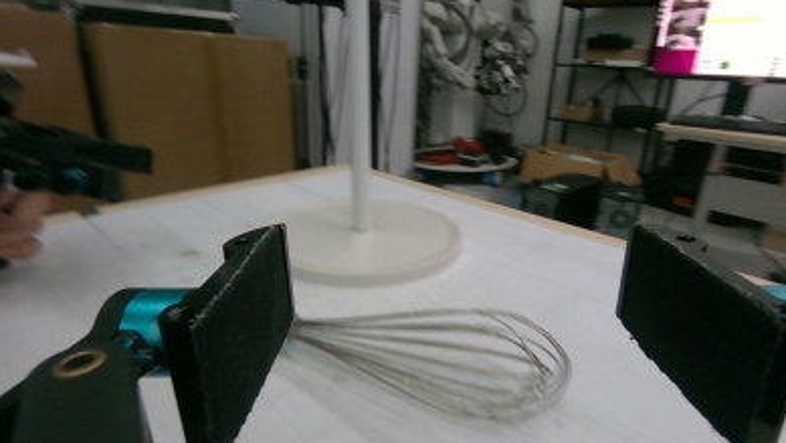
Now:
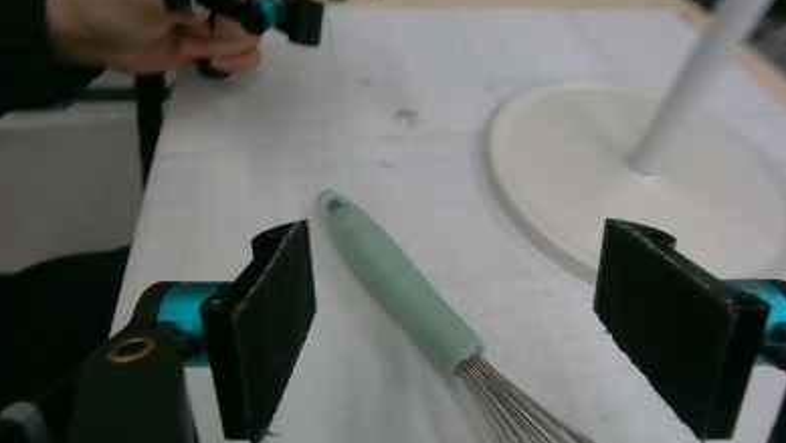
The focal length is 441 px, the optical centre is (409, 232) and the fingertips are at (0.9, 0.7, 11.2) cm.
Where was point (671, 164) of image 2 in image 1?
[378, 225]
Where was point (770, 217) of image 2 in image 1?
[438, 232]
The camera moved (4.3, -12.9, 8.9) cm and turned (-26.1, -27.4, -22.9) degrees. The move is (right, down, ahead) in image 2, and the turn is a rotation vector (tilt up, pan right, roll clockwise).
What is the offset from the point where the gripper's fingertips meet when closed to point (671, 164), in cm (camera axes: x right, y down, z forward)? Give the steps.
In image 1: (378, 225)
Lens distortion: small
Without the rotation = (378, 225) rotated by (26.1, 27.4, 22.9) degrees = (663, 32)
Shift in y = 32 - 164 = -132 px
Pixels from centre = 32 - 232 = -200 px
Depth = (focal length · move down - pixels from centre · move ahead) / shift = (441 · (-12.9) - (-200) · 8.9) / (-132) = (-5688.9 - (-1780)) / (-132) = -3908.9 / (-132) = 29.6 cm
Right of the camera ≈ 17.8 cm
Down from the camera ≈ -4.6 cm
From the fingertips = (right, down, depth) - fingertips = (17.8, -4.6, 29.6) - (0.9, 0.7, 11.2) = (16.9, -5.3, 18.4) cm
Between the fingers? no
